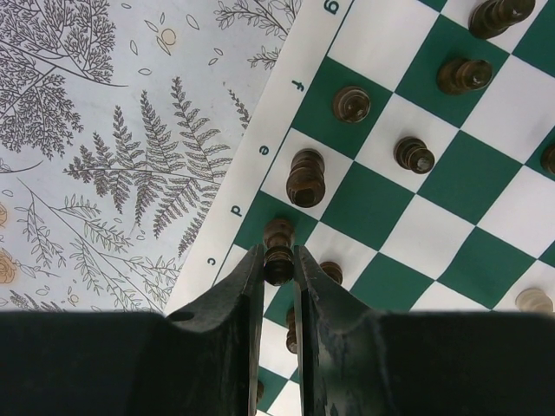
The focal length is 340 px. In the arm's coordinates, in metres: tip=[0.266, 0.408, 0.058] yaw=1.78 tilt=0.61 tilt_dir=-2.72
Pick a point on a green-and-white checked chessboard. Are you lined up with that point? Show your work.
Green-and-white checked chessboard: at (460, 236)
Where the gripper would land if lowered vertically: (279, 249)
Error right in the picture ~ 0.092 m
Error up in the picture ~ -0.003 m
Picture right, in the arm's axes = (cos(yaw), sin(yaw)) = (cos(1.78), sin(1.78)) = (-0.208, 0.978)
Picture up, in the arm's axes = (-sin(yaw), cos(yaw)) = (-0.978, -0.208)
Move = error right * picture right + error up * picture up = 0.092 * (-0.208, 0.978) + (-0.003) * (-0.978, -0.208) = (-0.016, 0.091) m
Goal = tip + move = (0.266, 0.408) + (-0.016, 0.091) = (0.250, 0.499) m
Length of the move = sqrt((-0.016)**2 + 0.091**2) = 0.092 m
Lined up (within 0.02 m)? 0.092 >= 0.02, so no
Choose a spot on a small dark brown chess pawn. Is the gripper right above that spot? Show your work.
Small dark brown chess pawn: at (494, 16)
Where the gripper would land if lowered vertically: (279, 249)
Error right in the picture ~ 0.086 m
Error up in the picture ~ 0.097 m
Picture right, in the arm's axes = (cos(yaw), sin(yaw)) = (cos(1.78), sin(1.78)) = (-0.208, 0.978)
Picture up, in the arm's axes = (-sin(yaw), cos(yaw)) = (-0.978, -0.208)
Move = error right * picture right + error up * picture up = 0.086 * (-0.208, 0.978) + 0.097 * (-0.978, -0.208) = (-0.113, 0.064) m
Goal = tip + move = (0.266, 0.408) + (-0.113, 0.064) = (0.153, 0.472) m
Length of the move = sqrt((-0.113)**2 + 0.064**2) = 0.130 m
Lined up (within 0.02 m)? 0.130 >= 0.02, so no
